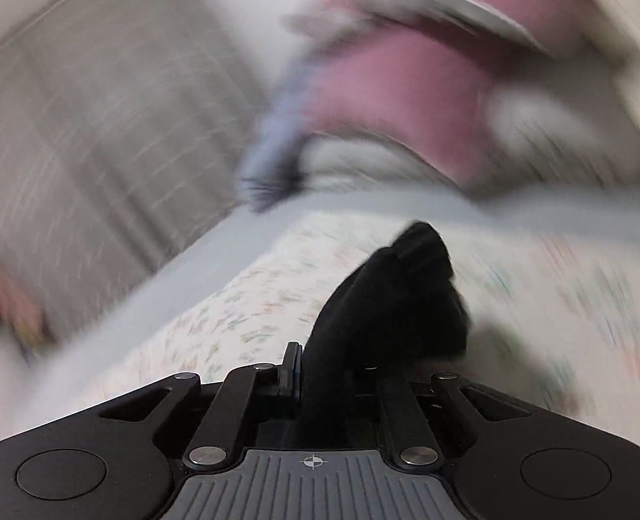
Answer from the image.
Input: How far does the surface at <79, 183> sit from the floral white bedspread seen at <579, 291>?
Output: 2.50 m.
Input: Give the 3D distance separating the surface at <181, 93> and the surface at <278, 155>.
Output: 1.65 m.
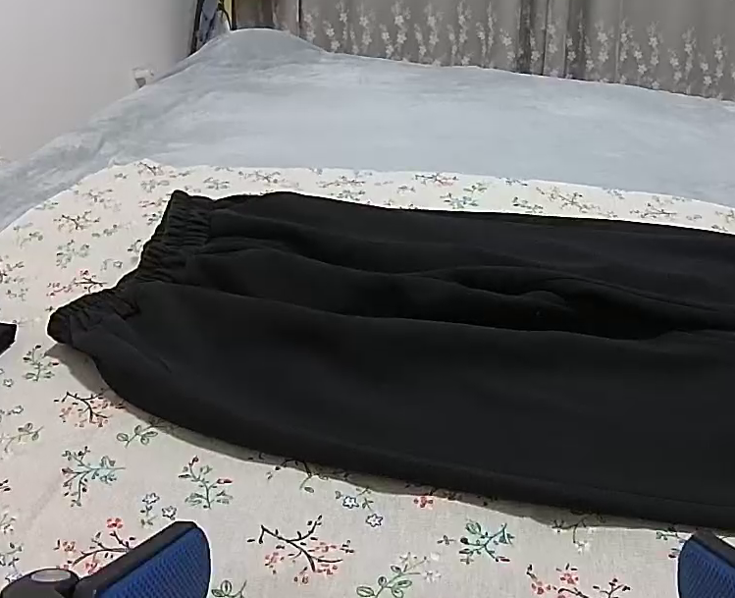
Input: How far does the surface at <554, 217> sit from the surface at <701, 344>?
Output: 0.26 m.
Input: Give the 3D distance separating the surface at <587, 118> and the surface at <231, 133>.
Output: 0.61 m.
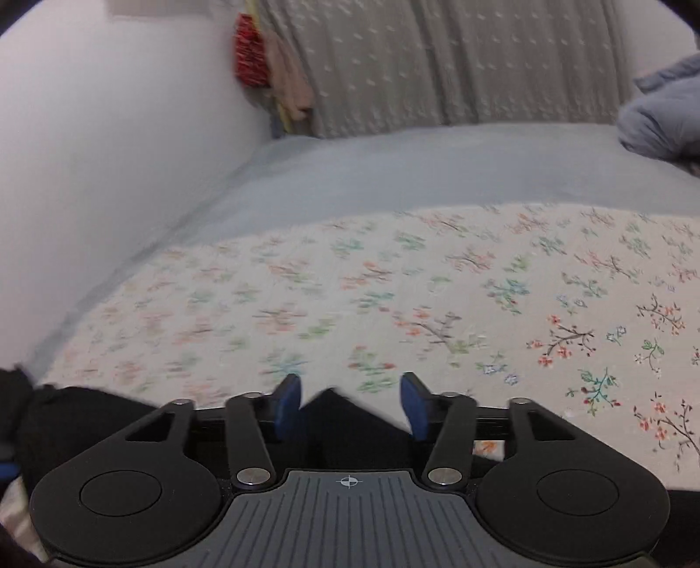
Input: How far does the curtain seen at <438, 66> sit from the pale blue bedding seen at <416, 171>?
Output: 1.57 m.
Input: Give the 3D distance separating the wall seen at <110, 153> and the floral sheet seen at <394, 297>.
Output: 1.57 m.
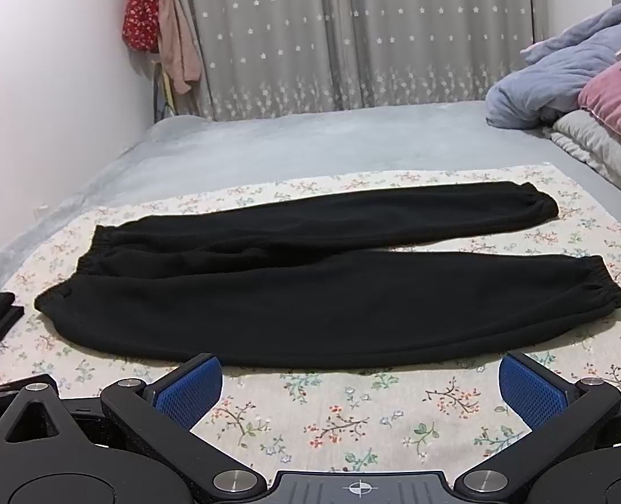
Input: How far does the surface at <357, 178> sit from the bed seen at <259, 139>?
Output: 0.62 m.
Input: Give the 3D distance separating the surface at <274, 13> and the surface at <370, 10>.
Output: 0.57 m.
